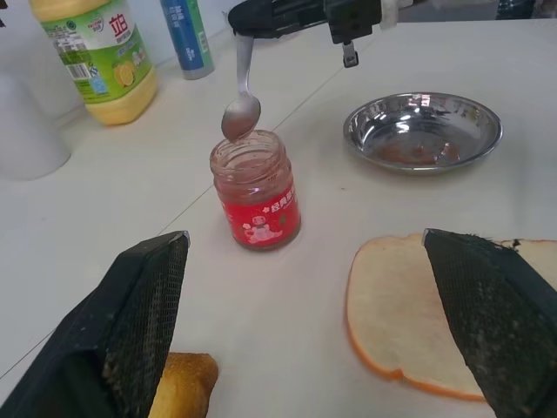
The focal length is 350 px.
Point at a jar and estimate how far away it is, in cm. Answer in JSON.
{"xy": [246, 165], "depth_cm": 22.2}
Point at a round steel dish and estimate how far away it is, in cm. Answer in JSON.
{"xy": [409, 132], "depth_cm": 35.2}
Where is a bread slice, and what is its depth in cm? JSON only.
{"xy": [399, 333], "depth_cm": 19.2}
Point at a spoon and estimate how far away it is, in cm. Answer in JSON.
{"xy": [242, 113], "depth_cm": 23.3}
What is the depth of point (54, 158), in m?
0.43
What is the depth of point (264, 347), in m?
0.21
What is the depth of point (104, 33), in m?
0.43
